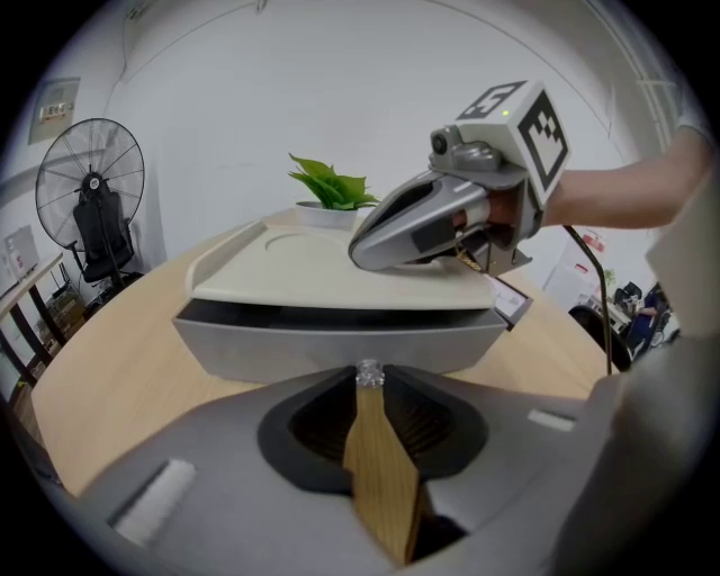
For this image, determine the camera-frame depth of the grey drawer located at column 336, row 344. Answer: 4 inches
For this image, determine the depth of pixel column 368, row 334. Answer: 4 inches
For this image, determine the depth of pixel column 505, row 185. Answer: 3 inches
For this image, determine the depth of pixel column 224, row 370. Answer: 4 inches
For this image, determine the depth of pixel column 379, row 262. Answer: 5 inches
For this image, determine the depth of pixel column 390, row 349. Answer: 4 inches
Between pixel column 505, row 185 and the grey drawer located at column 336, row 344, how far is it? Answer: 5 inches
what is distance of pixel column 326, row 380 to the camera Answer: 3 inches
